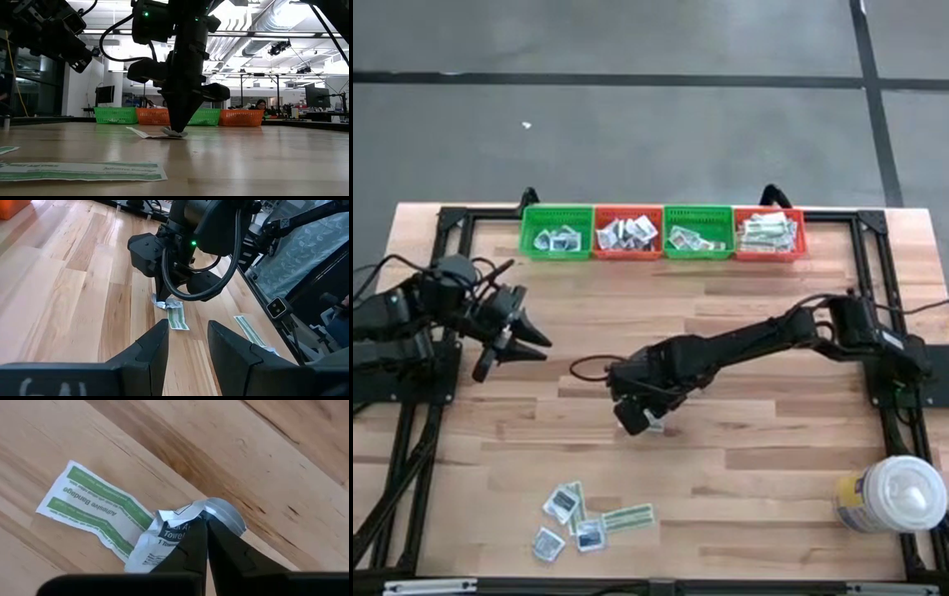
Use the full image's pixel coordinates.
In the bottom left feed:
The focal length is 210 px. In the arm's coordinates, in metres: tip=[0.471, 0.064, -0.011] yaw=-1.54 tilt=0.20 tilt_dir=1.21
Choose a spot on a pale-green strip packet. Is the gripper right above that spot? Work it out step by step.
Pale-green strip packet: pixel (95, 507)
Where the gripper would land: (209, 527)
Offset right in the image ≈ -0.061 m
Offset up in the image ≈ 0.009 m
Image right, in the arm's axes = (cos(yaw), sin(yaw)) = (cos(-1.54), sin(-1.54)) = (0.031, -1.000)
Image up, in the arm's axes = (-sin(yaw), cos(yaw)) = (1.000, 0.031)
Move = offset right × image right + offset up × image up = -0.061 × (0.031, -1.000) + 0.009 × (1.000, 0.031) = (0.007, 0.061) m
Goal = tip + move = (0.471, 0.064) + (0.007, 0.061) = (0.478, 0.125) m
Length of the move = √(0.007² + 0.061²) = 0.061 m
Lined up (within 0.02 m)? 0.061 ≥ 0.02, so no
